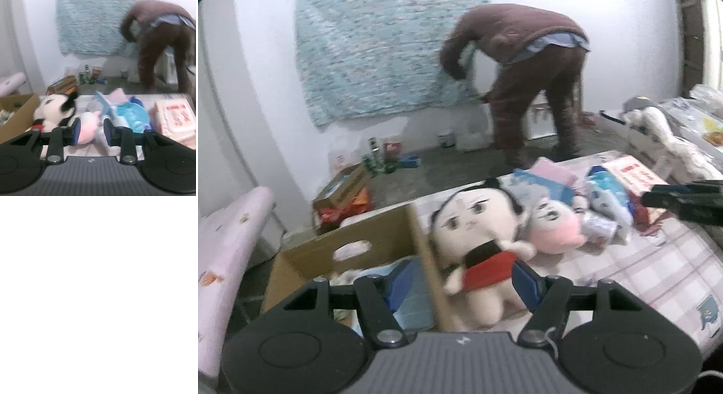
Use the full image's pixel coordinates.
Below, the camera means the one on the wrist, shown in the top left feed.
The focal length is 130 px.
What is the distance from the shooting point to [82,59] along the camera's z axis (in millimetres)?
1838

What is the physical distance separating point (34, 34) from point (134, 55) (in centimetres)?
134.4

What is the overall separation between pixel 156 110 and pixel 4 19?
1.833 metres

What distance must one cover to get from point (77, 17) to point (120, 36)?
66.6 centimetres

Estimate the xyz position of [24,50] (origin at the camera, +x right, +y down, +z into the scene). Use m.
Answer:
(-0.942, -0.596, 1.336)

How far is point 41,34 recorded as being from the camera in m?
1.364

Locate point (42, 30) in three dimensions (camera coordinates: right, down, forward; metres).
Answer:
(-0.722, -0.886, 1.360)

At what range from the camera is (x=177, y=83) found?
1.395 m

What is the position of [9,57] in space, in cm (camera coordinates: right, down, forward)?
(-111.4, -50.1, 123.7)

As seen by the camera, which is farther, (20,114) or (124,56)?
(124,56)

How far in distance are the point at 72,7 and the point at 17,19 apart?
2.630ft

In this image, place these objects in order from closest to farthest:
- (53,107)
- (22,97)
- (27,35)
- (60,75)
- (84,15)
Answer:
(53,107)
(22,97)
(27,35)
(84,15)
(60,75)

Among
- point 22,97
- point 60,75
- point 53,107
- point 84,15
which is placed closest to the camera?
point 53,107

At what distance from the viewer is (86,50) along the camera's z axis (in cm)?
174.3

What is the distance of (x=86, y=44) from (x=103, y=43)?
254mm

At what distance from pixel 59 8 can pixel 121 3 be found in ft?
3.006

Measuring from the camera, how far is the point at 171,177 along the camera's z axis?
4.2 cm

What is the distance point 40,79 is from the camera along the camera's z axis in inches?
59.03

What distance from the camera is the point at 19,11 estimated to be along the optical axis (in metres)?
1.059

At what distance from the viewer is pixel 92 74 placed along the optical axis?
1878 mm

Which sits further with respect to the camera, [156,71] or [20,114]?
[156,71]

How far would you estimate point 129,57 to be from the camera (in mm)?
1653
